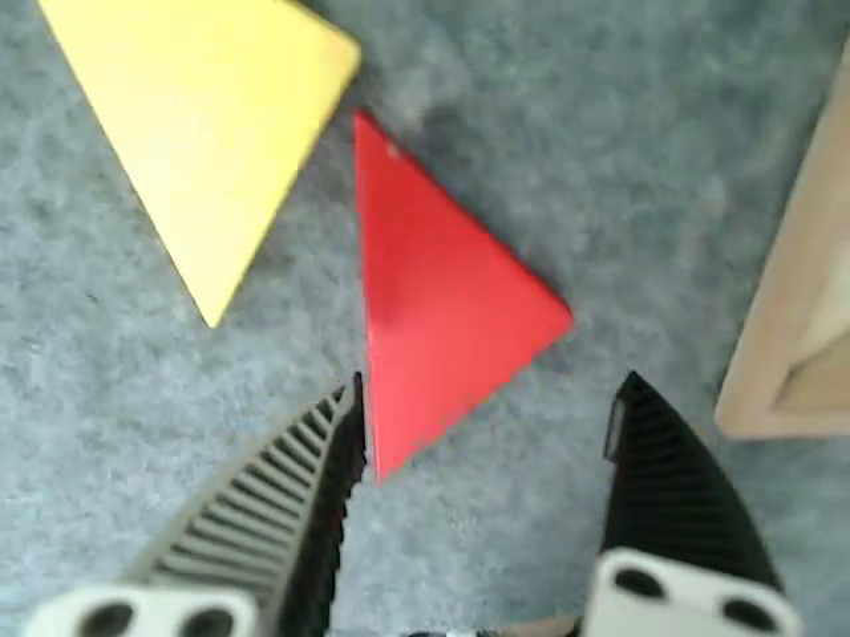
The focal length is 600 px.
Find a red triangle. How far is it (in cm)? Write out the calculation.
Pixel: (438, 304)
Endpoints: (365, 296), (544, 287)
Size in pixels = sqrt((544 - 365)**2 + (296 - 287)**2) = 179 px
Physical size ~ 4.2 cm
Distance = focal length * physical size / size in pixels = 600 * 4.2 / 179 = 14.1 cm
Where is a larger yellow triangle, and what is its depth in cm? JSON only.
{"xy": [201, 120], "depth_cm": 11.4}
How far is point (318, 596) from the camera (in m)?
0.088
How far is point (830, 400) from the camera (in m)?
0.159
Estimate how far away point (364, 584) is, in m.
0.196
